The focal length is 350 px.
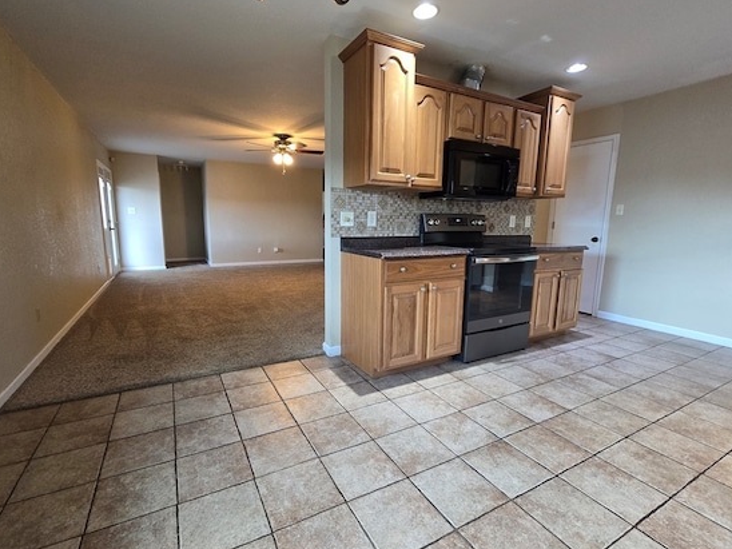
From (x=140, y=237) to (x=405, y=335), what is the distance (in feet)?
23.1

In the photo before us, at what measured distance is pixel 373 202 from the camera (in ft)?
9.61

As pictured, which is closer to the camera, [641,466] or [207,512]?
[207,512]

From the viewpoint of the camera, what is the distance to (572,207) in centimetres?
457

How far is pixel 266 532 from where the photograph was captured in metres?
1.25

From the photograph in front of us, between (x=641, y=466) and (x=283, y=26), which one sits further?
(x=283, y=26)

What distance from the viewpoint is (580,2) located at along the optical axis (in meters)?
2.25

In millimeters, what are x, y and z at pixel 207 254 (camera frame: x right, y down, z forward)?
(-3863, -470, 8439)

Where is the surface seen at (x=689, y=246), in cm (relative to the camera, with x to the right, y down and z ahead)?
(323, -27, 361)

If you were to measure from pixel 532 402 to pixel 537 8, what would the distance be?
250 cm

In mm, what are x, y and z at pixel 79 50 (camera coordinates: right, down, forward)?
(-2303, -1794, 2811)

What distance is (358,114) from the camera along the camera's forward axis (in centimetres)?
252

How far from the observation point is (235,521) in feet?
4.25

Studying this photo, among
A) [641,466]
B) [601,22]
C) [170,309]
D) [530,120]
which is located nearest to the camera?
[641,466]

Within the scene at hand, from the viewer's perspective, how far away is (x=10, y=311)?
7.22 ft

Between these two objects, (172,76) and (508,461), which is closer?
(508,461)

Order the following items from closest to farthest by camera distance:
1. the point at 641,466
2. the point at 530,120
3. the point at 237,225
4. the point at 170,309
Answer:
the point at 641,466, the point at 530,120, the point at 170,309, the point at 237,225

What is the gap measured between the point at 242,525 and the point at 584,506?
1.37 meters

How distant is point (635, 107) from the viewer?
3.96m

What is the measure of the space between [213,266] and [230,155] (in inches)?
96.9

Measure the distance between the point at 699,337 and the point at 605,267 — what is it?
3.57 feet

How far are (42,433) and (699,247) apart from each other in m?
5.42

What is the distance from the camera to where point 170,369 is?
8.48 ft
